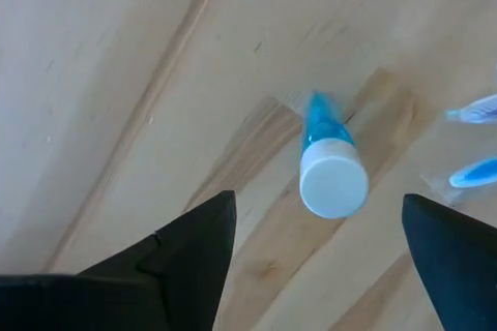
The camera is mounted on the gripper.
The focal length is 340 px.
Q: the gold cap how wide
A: Can't see any gold cap.
Q: Can you see a white cap? Return a boolean.
A: True
